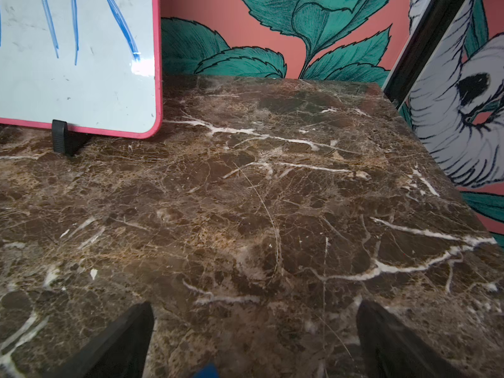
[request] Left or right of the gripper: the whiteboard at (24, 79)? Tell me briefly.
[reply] Left, no doubt.
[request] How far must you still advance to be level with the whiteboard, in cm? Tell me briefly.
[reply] About 17.3 cm, forward only.
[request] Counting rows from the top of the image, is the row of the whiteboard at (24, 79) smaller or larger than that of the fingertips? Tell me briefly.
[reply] The row number is smaller for the whiteboard at (24, 79).
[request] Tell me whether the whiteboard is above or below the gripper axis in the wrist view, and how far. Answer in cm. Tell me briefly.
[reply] About 8.9 cm up.
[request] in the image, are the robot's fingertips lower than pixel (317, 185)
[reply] Yes.
